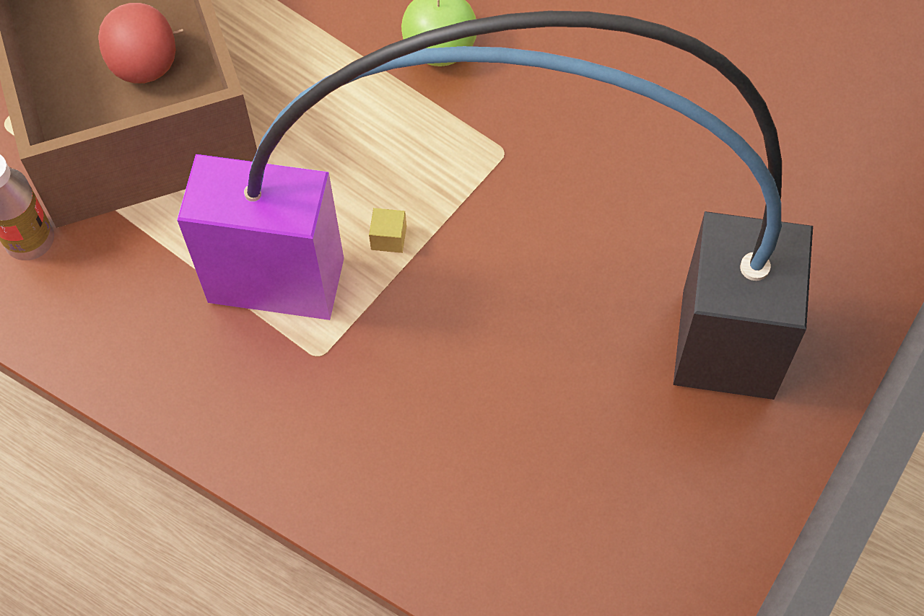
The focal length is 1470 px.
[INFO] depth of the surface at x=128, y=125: 1.3 m
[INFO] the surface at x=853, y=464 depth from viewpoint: 0.9 m
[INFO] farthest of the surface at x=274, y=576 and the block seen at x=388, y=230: the surface at x=274, y=576
